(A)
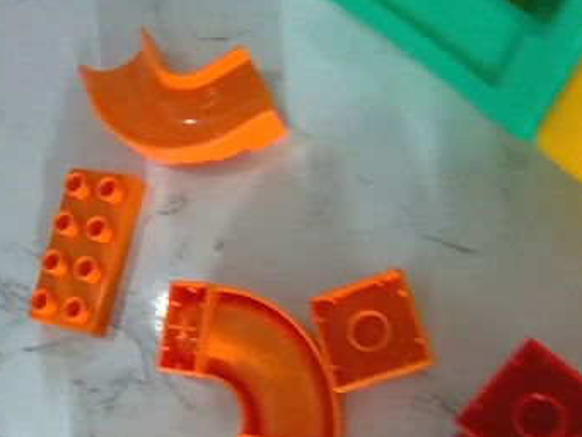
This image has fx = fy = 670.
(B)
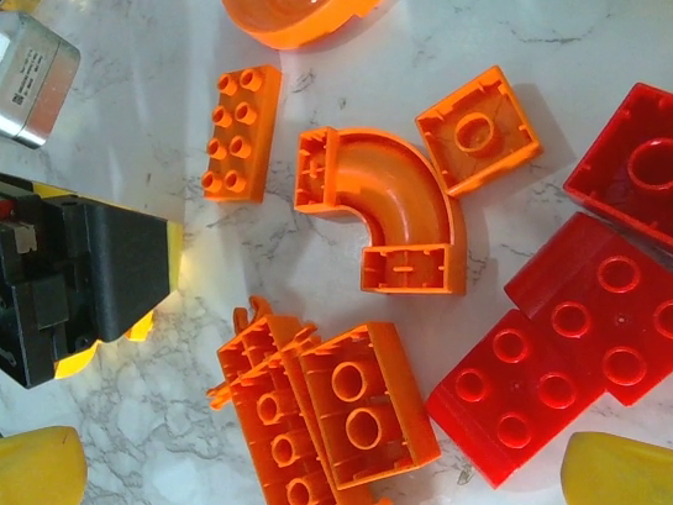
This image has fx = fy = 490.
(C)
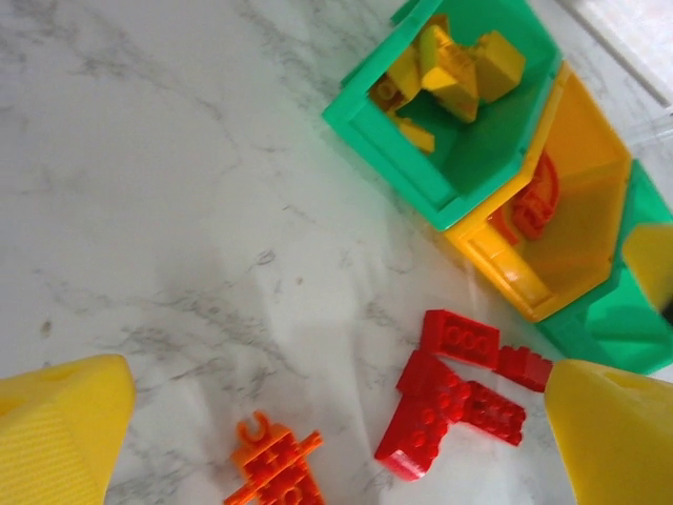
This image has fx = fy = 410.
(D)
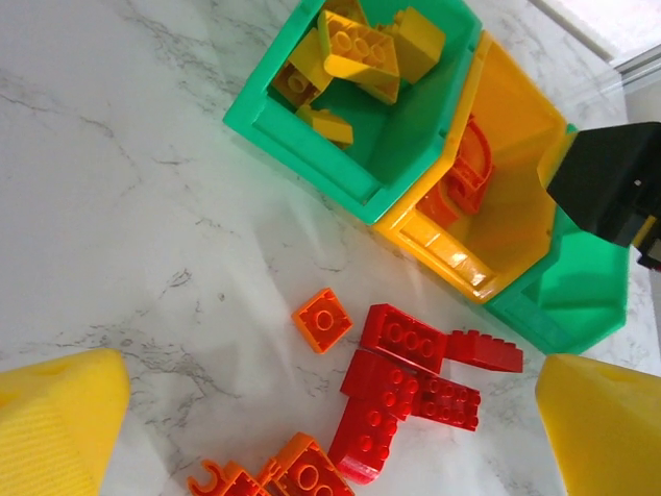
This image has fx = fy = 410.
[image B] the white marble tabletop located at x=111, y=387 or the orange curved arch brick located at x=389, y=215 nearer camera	The orange curved arch brick.
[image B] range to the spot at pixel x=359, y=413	0.160 meters.
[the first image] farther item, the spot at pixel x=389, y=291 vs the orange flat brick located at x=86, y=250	The orange flat brick located at x=86, y=250.
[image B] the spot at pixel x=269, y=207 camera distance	0.224 meters.
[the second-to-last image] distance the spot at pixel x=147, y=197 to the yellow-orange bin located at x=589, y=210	0.355 meters.
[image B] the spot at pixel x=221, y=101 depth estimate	0.239 meters.
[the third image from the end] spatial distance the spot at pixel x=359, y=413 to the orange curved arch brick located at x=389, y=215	0.070 meters.
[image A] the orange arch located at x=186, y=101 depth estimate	0.257 meters.
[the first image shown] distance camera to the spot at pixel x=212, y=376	0.219 meters.
